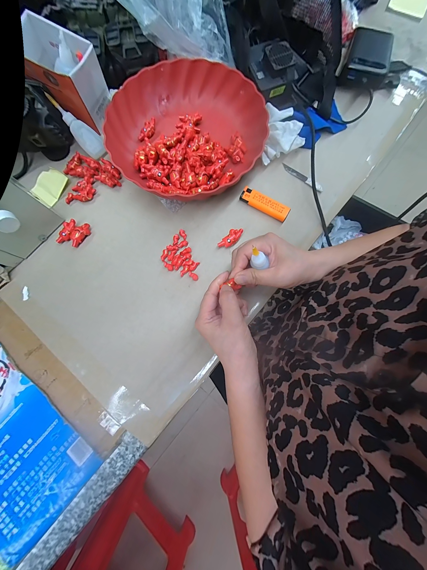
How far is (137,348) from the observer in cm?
28.5

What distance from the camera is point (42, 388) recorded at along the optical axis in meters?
0.276

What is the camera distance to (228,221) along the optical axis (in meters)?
0.323

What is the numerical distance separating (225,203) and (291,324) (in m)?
0.214

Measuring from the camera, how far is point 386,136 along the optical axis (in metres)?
0.353

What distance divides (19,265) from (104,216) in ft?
0.496

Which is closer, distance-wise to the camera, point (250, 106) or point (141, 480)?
point (250, 106)

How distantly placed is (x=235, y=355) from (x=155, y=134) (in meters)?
0.397

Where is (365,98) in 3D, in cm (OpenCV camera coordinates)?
(27.9, -34.0, 36.6)

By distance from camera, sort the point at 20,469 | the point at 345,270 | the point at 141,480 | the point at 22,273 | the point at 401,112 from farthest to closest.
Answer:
the point at 141,480
the point at 401,112
the point at 22,273
the point at 20,469
the point at 345,270

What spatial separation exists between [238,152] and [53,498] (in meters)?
0.542

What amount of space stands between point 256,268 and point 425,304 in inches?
5.93

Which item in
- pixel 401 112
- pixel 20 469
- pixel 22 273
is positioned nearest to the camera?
pixel 20 469

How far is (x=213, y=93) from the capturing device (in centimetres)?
35.1

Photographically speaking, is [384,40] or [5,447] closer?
[5,447]

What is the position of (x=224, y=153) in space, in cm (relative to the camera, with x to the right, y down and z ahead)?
(1.8, -21.7, 33.1)

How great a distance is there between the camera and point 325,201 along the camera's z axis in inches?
13.24

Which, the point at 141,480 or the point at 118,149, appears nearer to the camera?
the point at 118,149

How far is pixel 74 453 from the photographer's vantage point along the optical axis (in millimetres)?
256

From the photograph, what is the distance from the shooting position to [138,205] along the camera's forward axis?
33.7 cm

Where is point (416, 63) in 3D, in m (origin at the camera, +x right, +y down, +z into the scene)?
(0.417, -0.454, 0.411)

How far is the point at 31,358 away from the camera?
0.285m

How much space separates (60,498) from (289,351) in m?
0.334
